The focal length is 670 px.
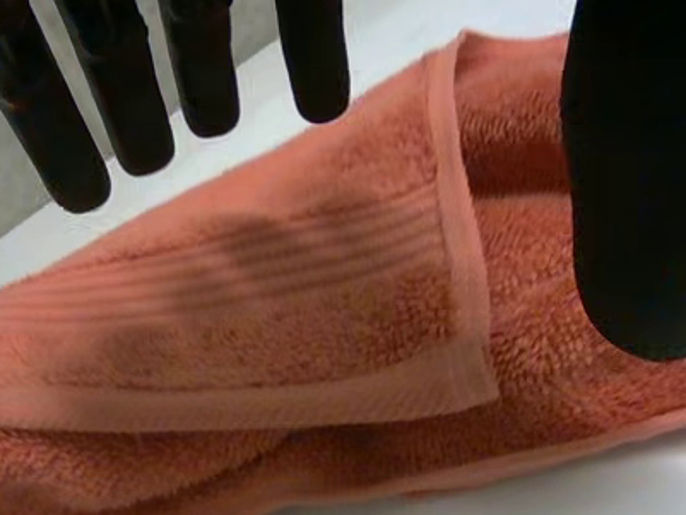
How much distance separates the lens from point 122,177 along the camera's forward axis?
49.8 cm

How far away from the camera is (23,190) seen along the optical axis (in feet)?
1.786

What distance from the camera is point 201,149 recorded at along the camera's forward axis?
457 millimetres

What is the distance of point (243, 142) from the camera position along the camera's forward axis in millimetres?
422

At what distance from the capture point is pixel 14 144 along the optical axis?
1.761 feet

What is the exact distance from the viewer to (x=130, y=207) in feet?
1.406

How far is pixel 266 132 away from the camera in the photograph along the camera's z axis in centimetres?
41.8

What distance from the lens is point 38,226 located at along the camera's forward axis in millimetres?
506
